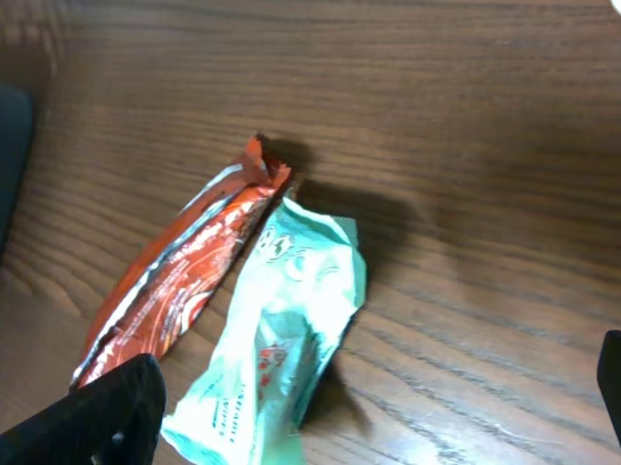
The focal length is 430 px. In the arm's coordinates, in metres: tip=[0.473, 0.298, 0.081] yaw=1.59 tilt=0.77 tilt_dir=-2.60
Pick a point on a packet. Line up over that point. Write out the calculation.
Packet: pixel (161, 294)
Spot straight below the gripper: (462, 355)
Offset right in the picture ~ -0.139 m
Offset up in the picture ~ 0.026 m
Picture right, in the arm's axes = (cos(yaw), sin(yaw)) = (cos(1.59), sin(1.59)) = (-0.019, 1.000)
Picture up, in the arm's axes = (-sin(yaw), cos(yaw)) = (-1.000, -0.019)
Move = offset right * picture right + offset up * picture up = -0.139 * (-0.019, 1.000) + 0.026 * (-1.000, -0.019) = (-0.023, -0.139) m
Goal = tip + move = (0.473, 0.298) + (-0.023, -0.139) = (0.450, 0.159) m
Distance to move = sqrt((-0.023)**2 + (-0.139)**2) = 0.141 m
Lined up before the move (within 0.02 m)? 0.141 >= 0.02, so no
